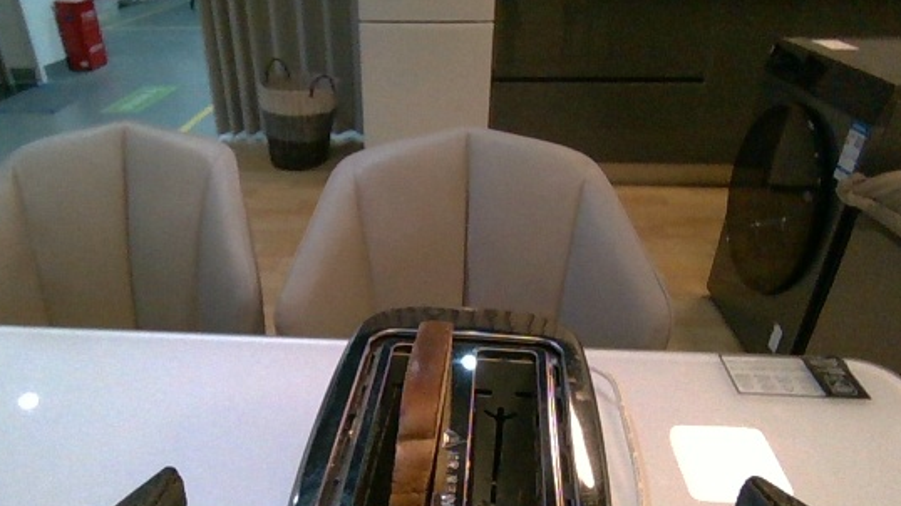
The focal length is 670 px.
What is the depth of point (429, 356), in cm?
35.0
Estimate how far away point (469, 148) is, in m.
0.899
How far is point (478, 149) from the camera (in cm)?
89.7
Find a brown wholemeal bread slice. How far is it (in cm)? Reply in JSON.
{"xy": [424, 396], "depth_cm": 32.7}
